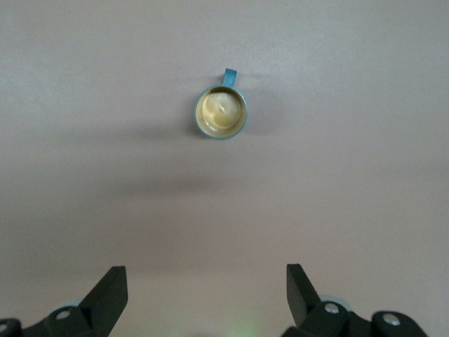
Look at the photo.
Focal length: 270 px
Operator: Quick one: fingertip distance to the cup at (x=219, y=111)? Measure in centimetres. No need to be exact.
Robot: 37 centimetres.
